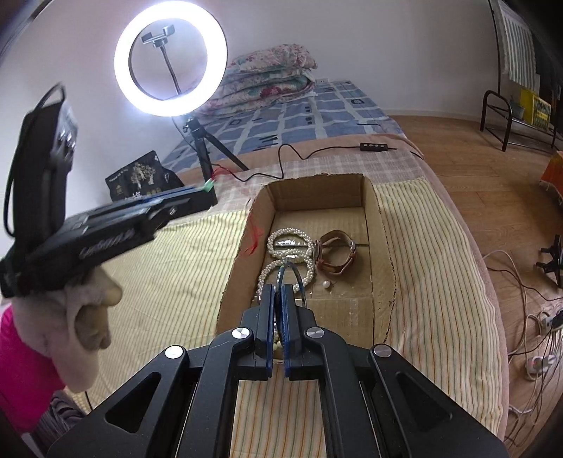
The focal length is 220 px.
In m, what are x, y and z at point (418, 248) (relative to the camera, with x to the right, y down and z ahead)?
(0.198, 0.020, 0.258)

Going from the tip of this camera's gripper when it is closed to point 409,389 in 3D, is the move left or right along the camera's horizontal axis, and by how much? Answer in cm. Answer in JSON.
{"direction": "right", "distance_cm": 4.2}

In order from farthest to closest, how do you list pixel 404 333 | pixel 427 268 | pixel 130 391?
pixel 427 268 > pixel 404 333 > pixel 130 391

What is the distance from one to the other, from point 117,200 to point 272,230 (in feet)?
1.698

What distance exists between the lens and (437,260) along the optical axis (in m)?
0.234

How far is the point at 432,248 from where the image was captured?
248mm

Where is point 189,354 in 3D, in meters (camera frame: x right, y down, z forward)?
(-0.033, 0.046, 0.069)

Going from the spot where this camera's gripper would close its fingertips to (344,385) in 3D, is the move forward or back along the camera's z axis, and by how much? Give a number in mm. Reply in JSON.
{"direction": "back", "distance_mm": 79}

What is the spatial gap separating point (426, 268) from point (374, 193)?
0.123 meters

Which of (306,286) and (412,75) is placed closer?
(306,286)

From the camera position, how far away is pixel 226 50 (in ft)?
0.848

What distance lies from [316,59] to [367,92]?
0.438m

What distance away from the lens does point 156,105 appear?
346 millimetres

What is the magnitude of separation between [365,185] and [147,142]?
3.160 feet

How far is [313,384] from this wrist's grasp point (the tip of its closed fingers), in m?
0.145

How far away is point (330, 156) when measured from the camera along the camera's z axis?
47.2 centimetres

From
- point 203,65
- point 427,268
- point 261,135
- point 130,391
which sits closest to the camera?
point 130,391

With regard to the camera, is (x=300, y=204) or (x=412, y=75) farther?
(x=412, y=75)

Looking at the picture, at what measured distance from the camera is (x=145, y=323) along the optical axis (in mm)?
297

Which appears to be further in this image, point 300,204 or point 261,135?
point 261,135

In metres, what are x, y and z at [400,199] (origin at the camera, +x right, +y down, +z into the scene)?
(0.211, -0.059, 0.323)

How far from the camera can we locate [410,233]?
0.904 feet

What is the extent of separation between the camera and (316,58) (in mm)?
1102

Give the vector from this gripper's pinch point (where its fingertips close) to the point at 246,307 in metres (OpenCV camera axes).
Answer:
(-0.040, 0.054, 0.131)

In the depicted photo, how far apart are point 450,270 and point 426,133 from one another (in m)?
1.320

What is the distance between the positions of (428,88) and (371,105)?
99.5 cm

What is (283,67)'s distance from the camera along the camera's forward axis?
815 millimetres
